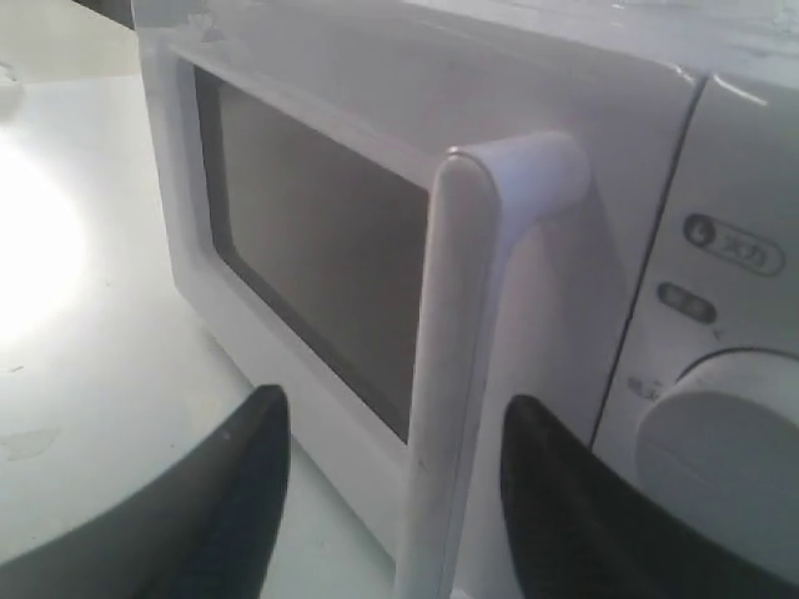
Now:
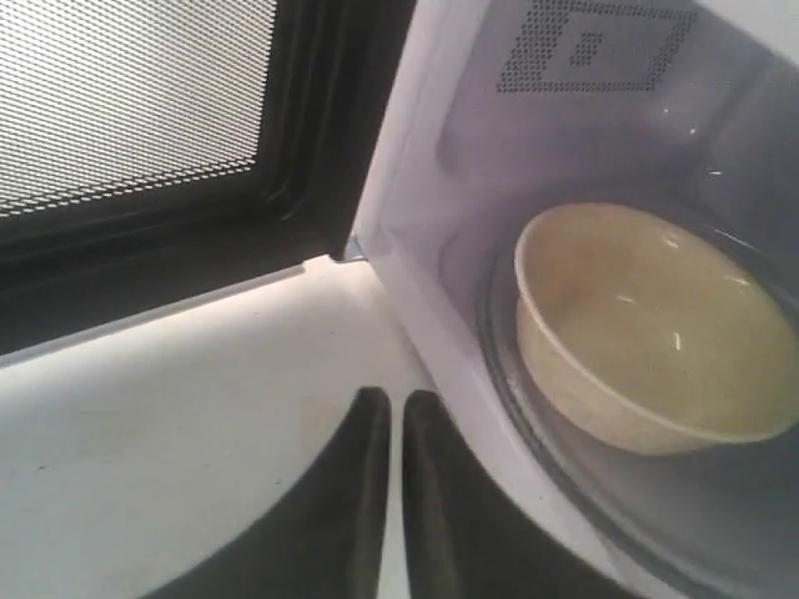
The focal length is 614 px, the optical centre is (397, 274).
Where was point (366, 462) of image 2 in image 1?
on the gripper
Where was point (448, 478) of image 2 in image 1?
on the gripper
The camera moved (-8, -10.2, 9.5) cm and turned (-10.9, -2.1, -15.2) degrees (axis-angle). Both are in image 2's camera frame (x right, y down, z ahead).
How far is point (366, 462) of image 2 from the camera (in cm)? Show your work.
Same point in image 1: it moves with the camera, so can't triangulate
Depth ≈ 8.8 cm
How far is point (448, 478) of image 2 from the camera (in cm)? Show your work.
Same point in image 1: it moves with the camera, so can't triangulate
Depth ≈ 8.5 cm
